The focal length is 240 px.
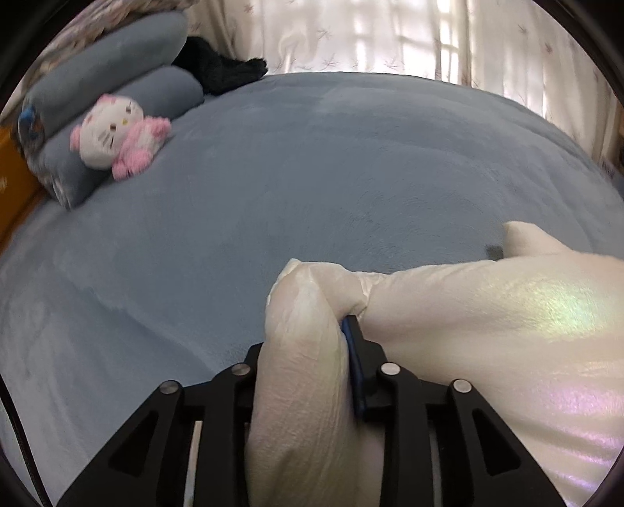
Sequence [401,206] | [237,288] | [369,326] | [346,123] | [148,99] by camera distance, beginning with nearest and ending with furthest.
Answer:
[369,326], [237,288], [401,206], [346,123], [148,99]

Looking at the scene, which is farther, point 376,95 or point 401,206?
point 376,95

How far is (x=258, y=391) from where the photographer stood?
0.071m

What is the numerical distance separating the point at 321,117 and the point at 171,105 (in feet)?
1.653

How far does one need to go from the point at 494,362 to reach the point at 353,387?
74mm

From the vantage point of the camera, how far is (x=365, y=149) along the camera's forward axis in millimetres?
281

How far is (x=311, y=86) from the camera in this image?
21.38 inches

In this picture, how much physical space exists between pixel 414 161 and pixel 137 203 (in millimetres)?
379

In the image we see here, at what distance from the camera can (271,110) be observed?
0.413m

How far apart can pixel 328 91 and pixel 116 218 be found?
53.3 cm

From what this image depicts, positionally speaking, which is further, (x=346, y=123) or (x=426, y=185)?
(x=346, y=123)

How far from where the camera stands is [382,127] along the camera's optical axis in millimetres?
321

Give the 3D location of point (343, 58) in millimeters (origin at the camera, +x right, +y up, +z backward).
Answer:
(131, 829, -702)

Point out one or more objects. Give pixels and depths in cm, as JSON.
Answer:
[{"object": "blue bed", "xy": [272, 175], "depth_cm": 26.0}, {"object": "pearly white garment", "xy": [487, 332], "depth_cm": 9.4}]

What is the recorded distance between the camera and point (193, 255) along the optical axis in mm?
200

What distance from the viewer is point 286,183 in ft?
0.811

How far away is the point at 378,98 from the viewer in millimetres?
434

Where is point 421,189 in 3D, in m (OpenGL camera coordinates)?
(0.116, 0.078, -0.225)
